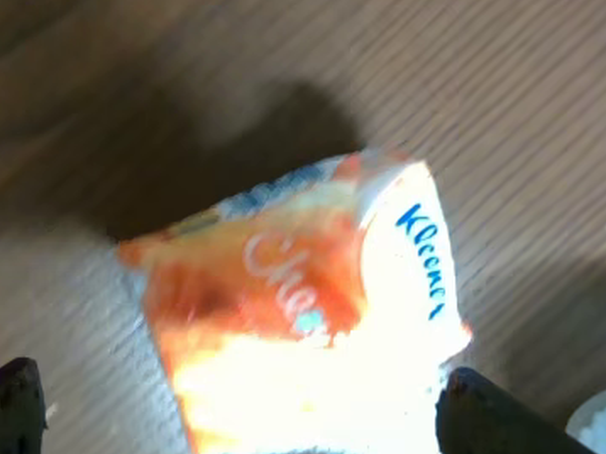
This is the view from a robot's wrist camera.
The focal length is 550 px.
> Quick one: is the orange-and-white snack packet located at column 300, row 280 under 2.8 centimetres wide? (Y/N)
N
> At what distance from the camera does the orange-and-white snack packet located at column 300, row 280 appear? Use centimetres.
11.3 centimetres
